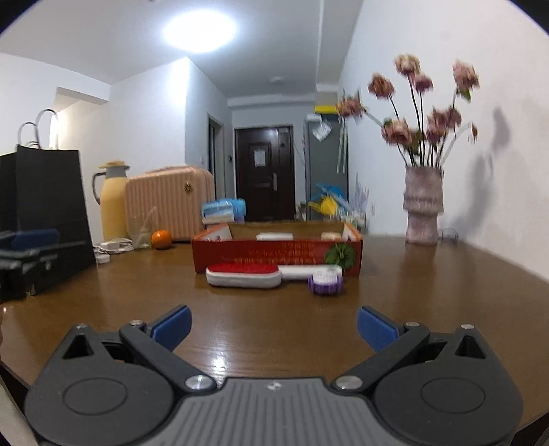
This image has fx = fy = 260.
1. Where along the depth axis is the small purple round brush located at [325, 283], counting from the camera?
0.369 m
2. Depth to the brown table located at [274, 329], please.
0.290 m
3. Which one's nearer, the spot at pixel [121, 170] or the red cardboard box located at [274, 254]?
the red cardboard box located at [274, 254]
4. Range to the red-and-white lint brush located at [243, 274]?
0.407 m
5. how far the red-and-white lint brush located at [243, 274] from the small purple round brush located at [325, 283]
0.130 m
6. Quick one: the spot at pixel [91, 241] nearer the lens than the spot at pixel [341, 180]?
yes
7. Distance of the spot at pixel [355, 56] from the lens?
1.909 m
